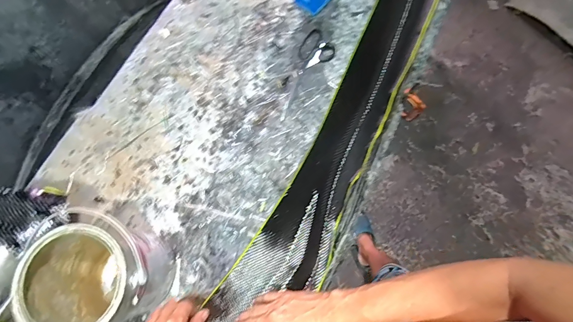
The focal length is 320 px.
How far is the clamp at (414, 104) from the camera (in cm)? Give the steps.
Edge pixels: (404, 91), (423, 111)
True size across the line of sight ≈ 6.3 cm
Size in pixels = √((423 − 404)² + (111 − 91)²) = 28 px
Distance from the camera = focal length × true size / size in pixels = 320 × 6.3 / 28 = 72.0 cm
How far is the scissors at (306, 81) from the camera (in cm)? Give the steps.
Edge pixels: (322, 32), (282, 117)
True size across the line of sight ≈ 22.3 cm
Size in pixels = √((322 − 282)² + (117 − 32)²) = 94 px
Distance from the camera = focal length × true size / size in pixels = 320 × 22.3 / 94 = 75.9 cm
